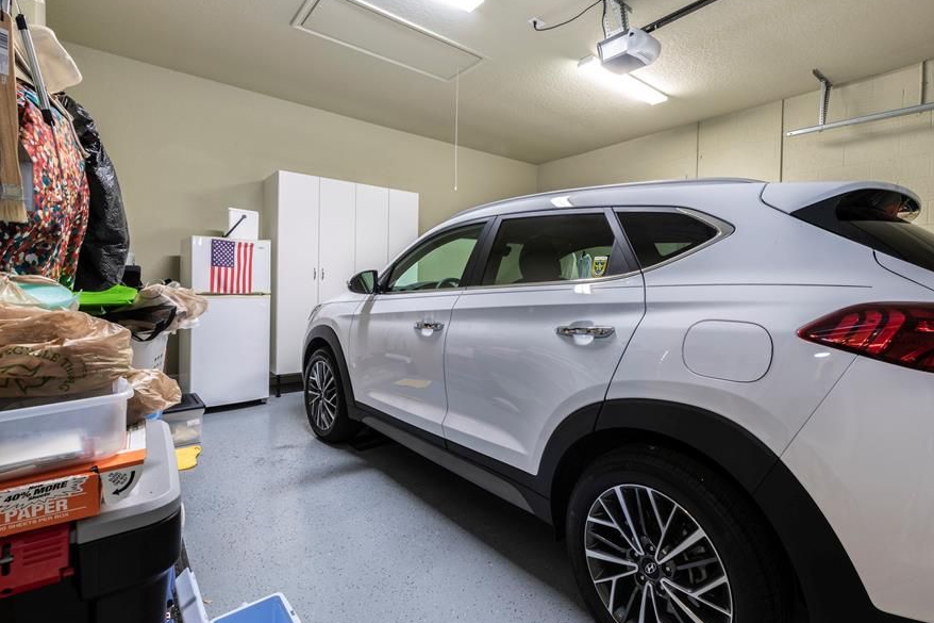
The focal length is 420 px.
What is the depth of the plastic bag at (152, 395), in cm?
77.9
